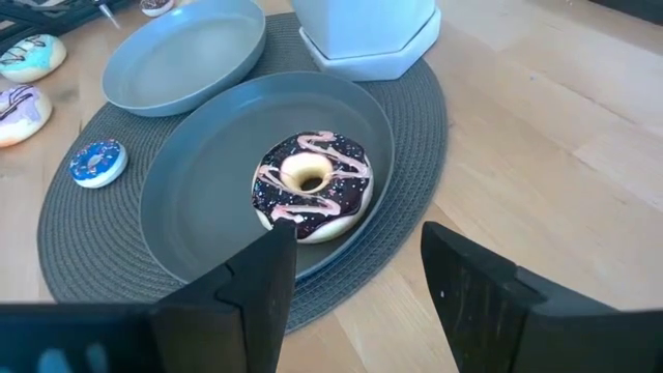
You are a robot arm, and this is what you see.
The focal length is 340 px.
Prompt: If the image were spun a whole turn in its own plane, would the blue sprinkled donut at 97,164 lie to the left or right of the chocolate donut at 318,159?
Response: left

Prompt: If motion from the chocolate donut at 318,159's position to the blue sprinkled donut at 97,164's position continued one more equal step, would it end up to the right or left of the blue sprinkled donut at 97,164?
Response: left

